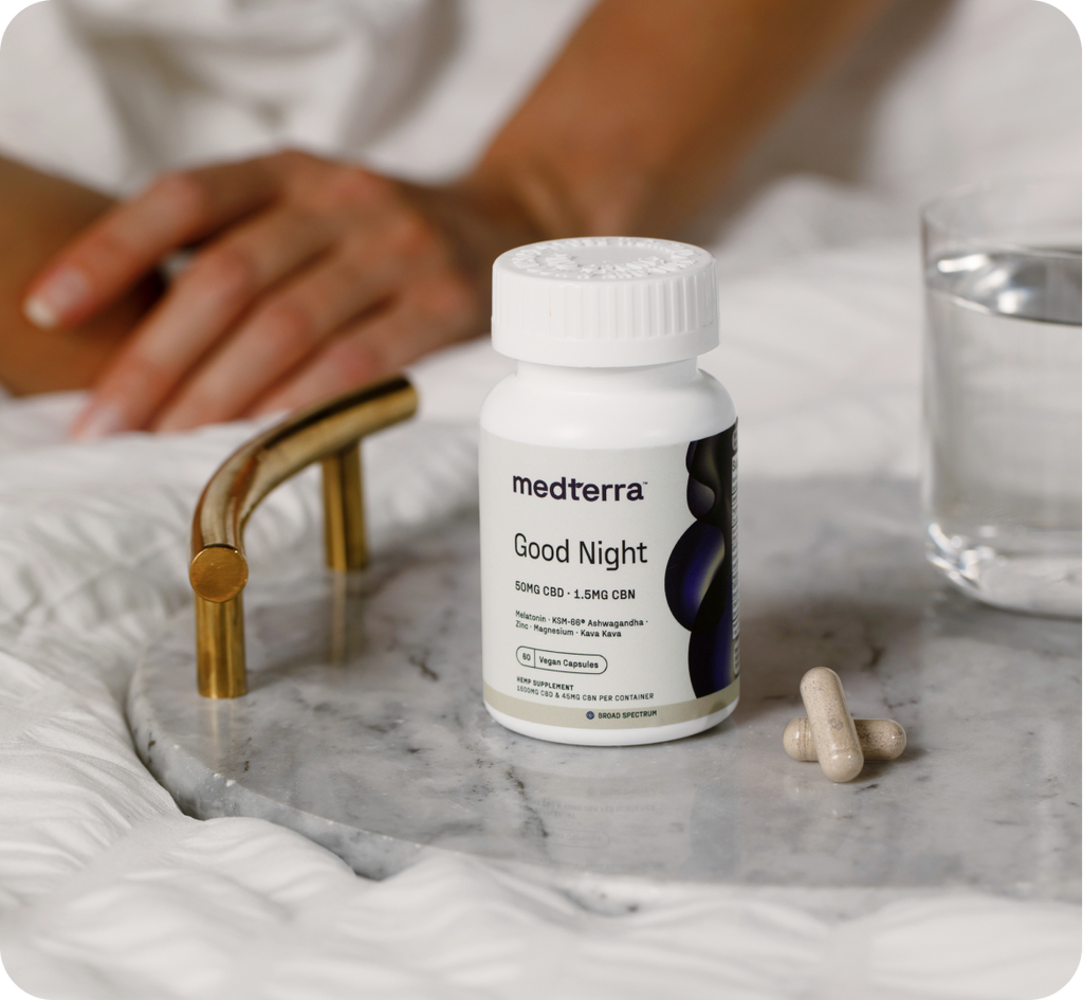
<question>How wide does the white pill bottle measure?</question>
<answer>4.9 centimeters</answer>
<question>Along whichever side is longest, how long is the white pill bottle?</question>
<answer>9.7 centimeters</answer>
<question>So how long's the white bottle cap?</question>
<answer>4.1 centimeters</answer>
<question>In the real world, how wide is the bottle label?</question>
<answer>4.9 centimeters</answer>
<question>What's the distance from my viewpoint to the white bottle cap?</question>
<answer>38.1 centimeters</answer>
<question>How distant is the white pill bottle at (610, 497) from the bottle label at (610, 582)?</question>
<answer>1.7 centimeters</answer>
